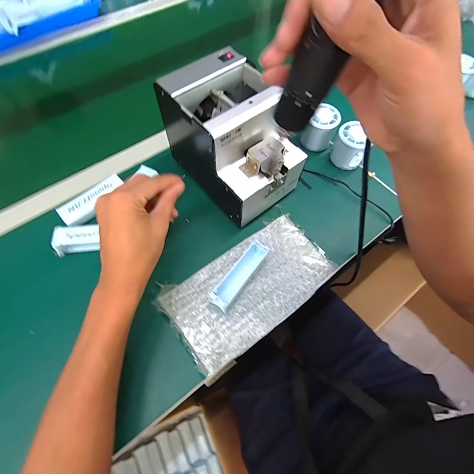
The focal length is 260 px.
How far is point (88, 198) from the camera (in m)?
0.391
